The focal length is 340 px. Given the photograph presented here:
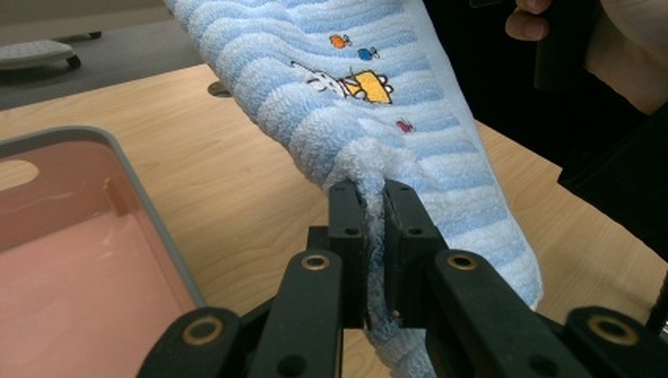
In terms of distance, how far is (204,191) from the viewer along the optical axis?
33.6 cm

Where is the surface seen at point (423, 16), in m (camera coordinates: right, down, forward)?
(0.055, -0.105, 0.207)

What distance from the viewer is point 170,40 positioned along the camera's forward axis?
6.032 feet

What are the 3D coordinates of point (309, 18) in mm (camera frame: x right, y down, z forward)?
(-13, -96, 191)

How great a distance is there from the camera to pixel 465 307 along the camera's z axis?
59 mm

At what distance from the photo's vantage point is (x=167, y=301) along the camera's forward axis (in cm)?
25.1

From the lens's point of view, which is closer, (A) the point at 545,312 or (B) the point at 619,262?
(A) the point at 545,312

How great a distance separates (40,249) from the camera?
271 millimetres

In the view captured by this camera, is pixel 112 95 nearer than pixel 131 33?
Yes

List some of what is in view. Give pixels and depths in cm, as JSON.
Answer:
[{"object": "towel", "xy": [355, 87], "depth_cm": 17.9}]

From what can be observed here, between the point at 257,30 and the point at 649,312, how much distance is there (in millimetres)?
373

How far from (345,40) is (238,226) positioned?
0.190m

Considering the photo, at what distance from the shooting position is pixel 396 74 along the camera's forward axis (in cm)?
19.0

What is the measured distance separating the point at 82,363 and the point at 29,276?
3.54 inches

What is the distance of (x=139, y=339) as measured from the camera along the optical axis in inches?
9.11

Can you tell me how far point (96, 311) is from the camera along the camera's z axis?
242 mm

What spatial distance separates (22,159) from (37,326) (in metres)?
0.117

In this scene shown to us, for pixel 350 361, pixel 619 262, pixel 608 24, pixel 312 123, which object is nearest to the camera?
pixel 312 123
